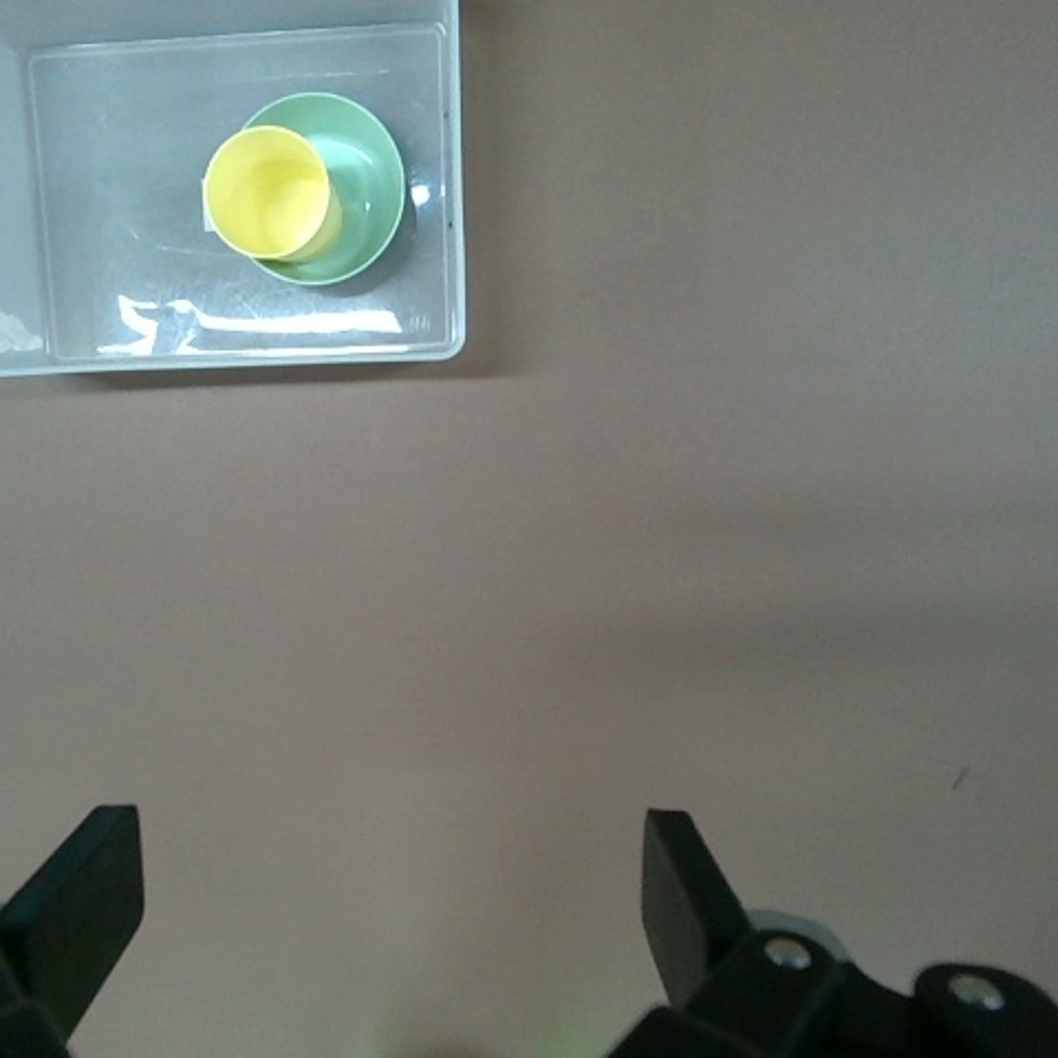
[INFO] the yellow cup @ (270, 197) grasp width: 7.6 cm
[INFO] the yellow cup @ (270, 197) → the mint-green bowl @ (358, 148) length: 8.7 cm
